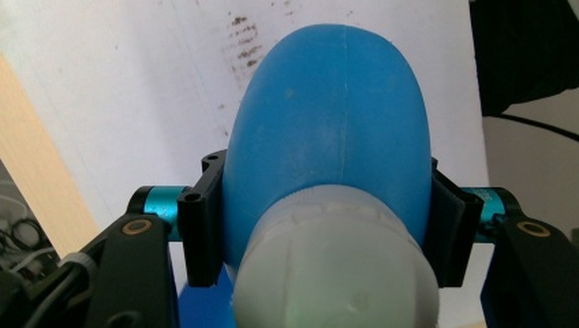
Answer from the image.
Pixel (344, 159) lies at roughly 76 mm from the camera.
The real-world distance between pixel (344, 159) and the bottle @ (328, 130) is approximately 9 mm.
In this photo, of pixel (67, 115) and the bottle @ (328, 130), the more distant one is pixel (67, 115).
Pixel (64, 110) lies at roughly 345 mm from the camera.
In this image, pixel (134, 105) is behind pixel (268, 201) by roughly 266 mm.
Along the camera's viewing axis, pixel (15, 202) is 1093 mm out.
